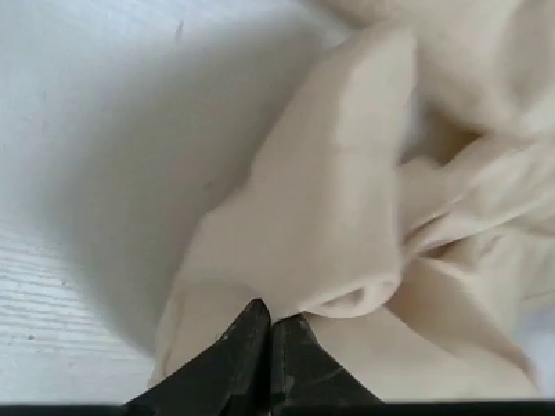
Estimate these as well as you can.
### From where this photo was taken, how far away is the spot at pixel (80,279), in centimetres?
About 25.9 centimetres

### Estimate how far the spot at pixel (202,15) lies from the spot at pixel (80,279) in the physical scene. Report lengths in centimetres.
About 13.6 centimetres

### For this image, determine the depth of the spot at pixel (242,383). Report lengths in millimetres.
About 86 millimetres

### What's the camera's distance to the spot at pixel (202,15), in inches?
About 10.1 inches

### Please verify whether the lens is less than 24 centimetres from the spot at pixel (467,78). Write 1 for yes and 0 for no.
0

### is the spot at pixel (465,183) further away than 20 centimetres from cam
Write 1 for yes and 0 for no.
1

